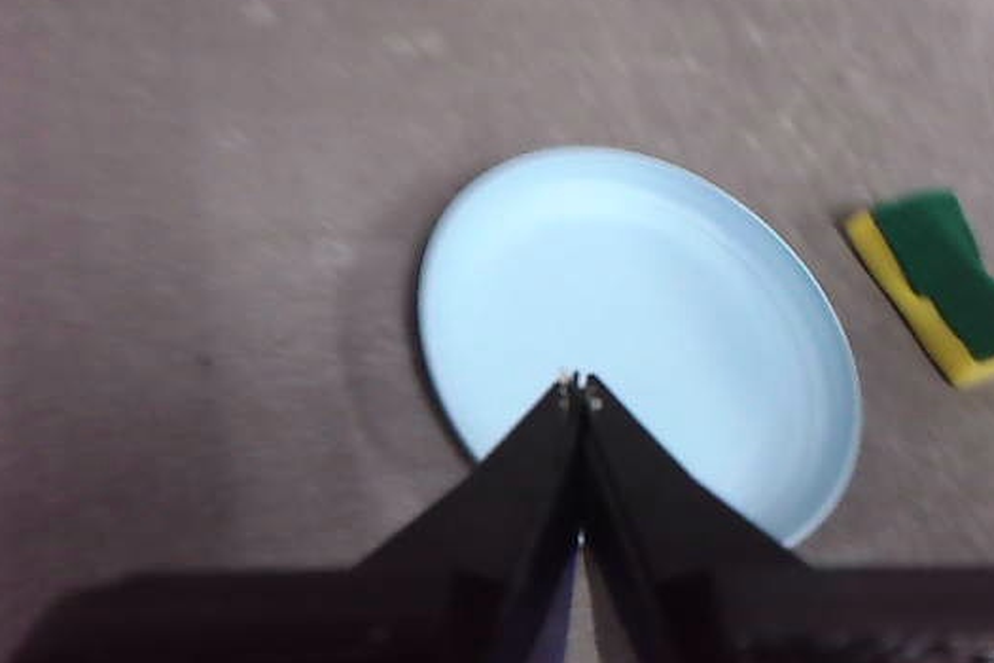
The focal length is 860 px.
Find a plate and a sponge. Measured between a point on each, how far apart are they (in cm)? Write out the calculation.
Plate: pixel (604, 262), depth ≈ 40.4 cm
Sponge: pixel (977, 328), depth ≈ 43.5 cm
Gap in the image plane ≈ 19.2 cm
Depth gap = 43.5 - 40.4 = 3.1 cm
Straight-line distance = √(gap in the image plane² + depth gap²) = √(19.2² + 3.1²) = 19.4 cm
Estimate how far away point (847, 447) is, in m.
0.371
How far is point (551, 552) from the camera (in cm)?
9.8
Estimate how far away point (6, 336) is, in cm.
29.2
